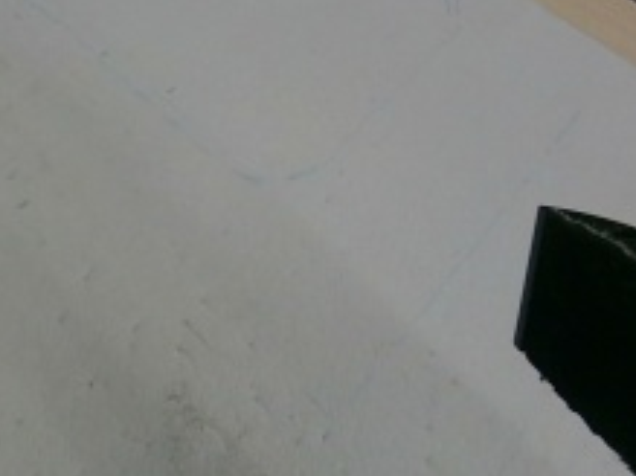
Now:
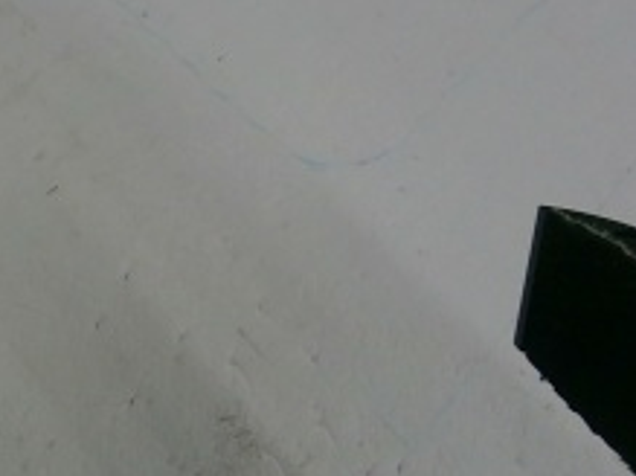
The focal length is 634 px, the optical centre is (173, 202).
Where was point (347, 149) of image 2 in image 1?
[280, 166]
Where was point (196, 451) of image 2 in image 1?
[147, 425]
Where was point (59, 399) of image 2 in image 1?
[27, 383]
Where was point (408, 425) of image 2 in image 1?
[332, 399]
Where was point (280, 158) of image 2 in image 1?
[222, 174]
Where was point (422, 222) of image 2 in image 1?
[346, 227]
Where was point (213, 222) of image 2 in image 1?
[163, 229]
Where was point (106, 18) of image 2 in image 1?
[70, 57]
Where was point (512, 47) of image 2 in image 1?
[425, 77]
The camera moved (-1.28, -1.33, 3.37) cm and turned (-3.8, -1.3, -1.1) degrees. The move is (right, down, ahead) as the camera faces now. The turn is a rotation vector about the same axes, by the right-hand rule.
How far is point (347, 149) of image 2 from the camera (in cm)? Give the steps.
Same point in image 1: (280, 166)
Lens distortion: small
With the camera's turn undone = (280, 166) rotated by (3.8, 1.3, 1.1) degrees = (297, 126)
Parallax in x = 297 - 347 = -50 px
Pixels from centre = 297 - 173 = 124 px
Depth = (focal length · move right - pixels from centre · move ahead) / parallax = (634 · (-1.28) - 124 · 3.37) / (-50) = (-811.52 - 417.88) / (-50) = -1229.4 / (-50) = 24.6 cm
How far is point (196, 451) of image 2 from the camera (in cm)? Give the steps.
Same point in image 1: (147, 425)
Lens distortion: small
With the camera's turn undone = (147, 425) rotated by (3.8, 1.3, 1.1) degrees = (158, 378)
Parallax in y = 378 - 451 = -73 px
Pixels from centre = 378 - 202 = 176 px
Depth = (focal length · move down - pixels from centre · move ahead) / parallax = (634 · (-1.33) - 176 · 3.37) / (-73) = (-843.22 - 593.12) / (-73) = -1436.34 / (-73) = 19.7 cm
